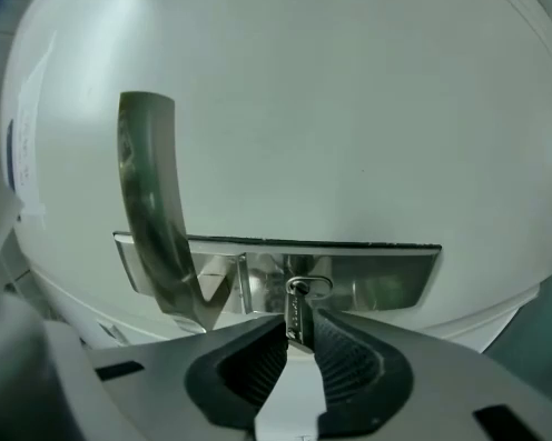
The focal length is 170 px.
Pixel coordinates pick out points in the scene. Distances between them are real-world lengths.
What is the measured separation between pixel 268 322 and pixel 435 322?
0.270m

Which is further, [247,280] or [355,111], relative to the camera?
[247,280]

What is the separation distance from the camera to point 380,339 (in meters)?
0.056

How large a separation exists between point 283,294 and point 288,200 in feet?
0.286

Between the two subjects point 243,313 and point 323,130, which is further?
point 243,313

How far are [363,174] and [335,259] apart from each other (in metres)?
0.073

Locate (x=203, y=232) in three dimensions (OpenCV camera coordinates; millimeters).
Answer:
(-64, 10, 145)

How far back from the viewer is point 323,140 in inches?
4.42

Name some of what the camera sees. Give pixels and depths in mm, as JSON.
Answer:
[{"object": "bright metal lock plate", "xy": [386, 278], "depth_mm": 136}, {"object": "white door", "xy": [332, 93], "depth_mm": 101}]

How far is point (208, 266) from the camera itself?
0.148 m

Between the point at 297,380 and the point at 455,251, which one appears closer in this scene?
the point at 455,251

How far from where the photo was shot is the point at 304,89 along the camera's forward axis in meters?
0.102

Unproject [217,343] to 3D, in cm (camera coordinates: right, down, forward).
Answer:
(-2.7, 5.4, 6.3)

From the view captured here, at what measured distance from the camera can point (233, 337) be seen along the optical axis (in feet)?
0.230

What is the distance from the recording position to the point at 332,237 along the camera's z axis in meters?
0.134

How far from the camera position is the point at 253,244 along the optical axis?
0.141m

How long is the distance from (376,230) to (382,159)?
0.195 feet

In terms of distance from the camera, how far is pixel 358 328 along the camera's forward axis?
0.069m
